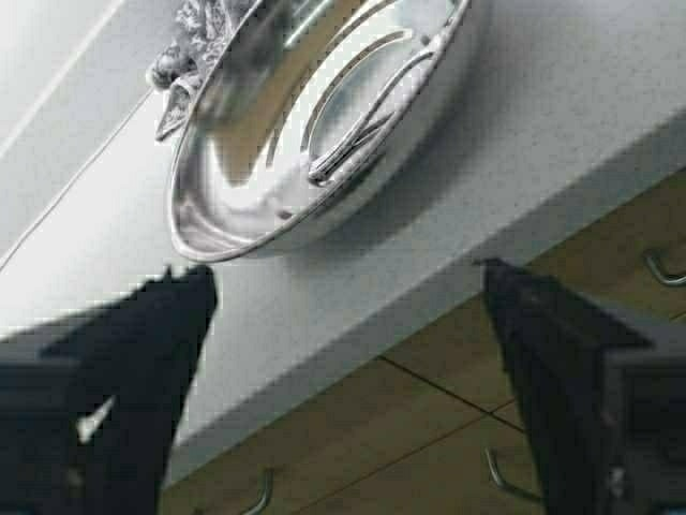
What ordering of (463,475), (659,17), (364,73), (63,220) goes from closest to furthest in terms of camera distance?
(659,17)
(364,73)
(463,475)
(63,220)

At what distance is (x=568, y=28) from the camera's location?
1.018 ft

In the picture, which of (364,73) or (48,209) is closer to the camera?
(364,73)

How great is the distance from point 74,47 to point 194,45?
10.33 inches

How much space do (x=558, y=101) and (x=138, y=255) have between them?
1.252 feet

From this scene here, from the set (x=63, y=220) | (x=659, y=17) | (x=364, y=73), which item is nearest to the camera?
(x=659, y=17)

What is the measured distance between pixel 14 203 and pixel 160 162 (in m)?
0.52

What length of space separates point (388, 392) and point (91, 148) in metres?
0.55

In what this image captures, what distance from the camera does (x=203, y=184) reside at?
0.46 m

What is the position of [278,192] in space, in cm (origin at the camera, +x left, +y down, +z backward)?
(6.0, -3.2, -43.1)

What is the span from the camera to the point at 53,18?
819 millimetres

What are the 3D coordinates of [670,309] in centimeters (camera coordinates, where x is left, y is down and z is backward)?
(-18.1, 4.0, -41.8)

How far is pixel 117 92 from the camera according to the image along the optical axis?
86.0 centimetres

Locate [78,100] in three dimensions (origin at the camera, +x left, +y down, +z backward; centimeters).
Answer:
(38.7, -18.8, -89.6)

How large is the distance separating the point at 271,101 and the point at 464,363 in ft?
0.74

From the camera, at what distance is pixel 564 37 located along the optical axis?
0.31m

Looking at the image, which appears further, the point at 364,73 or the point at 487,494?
the point at 487,494

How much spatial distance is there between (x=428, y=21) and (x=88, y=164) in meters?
0.55

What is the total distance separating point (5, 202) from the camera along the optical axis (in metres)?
1.02

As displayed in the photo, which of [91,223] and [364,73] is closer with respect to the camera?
[364,73]

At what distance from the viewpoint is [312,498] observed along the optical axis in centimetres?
59.5

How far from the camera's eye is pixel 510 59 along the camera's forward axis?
32.9cm

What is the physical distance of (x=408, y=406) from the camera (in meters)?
0.48
